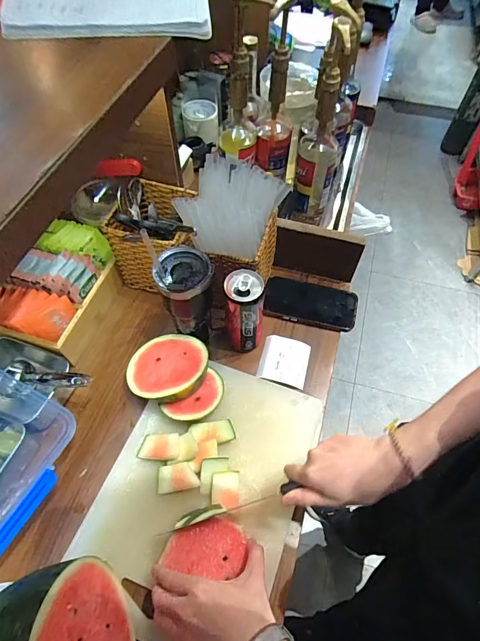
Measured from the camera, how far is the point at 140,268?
2.042ft

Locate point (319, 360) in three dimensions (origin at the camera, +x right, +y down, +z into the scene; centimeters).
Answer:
(13.2, 6.8, 60.1)

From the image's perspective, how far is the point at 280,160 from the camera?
0.806 meters

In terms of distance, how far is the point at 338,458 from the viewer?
38.0 cm

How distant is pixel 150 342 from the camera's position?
585 mm

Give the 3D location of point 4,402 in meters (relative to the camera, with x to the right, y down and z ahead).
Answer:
(-0.338, 0.119, 0.525)

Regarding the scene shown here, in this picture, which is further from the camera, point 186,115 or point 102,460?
point 186,115

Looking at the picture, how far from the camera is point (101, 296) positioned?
2.065 ft

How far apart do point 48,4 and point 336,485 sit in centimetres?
65.1

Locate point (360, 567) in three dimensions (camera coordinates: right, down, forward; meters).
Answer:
(0.371, 0.758, 1.087)

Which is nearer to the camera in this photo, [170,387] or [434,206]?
[170,387]

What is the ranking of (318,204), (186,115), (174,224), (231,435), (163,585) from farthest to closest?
(186,115)
(318,204)
(174,224)
(231,435)
(163,585)

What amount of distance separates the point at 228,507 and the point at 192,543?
6.4 cm

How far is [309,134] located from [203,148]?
30.7 centimetres

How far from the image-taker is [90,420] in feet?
1.782

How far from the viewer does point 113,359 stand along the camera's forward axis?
0.612 meters

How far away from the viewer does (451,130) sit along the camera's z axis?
2.210m

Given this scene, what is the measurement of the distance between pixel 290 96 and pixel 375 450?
0.729 meters

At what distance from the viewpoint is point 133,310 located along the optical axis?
641mm

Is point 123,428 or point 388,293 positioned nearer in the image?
point 123,428

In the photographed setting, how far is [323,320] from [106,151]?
446 millimetres

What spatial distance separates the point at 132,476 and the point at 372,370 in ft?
3.936

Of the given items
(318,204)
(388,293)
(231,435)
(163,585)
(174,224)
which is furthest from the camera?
(388,293)
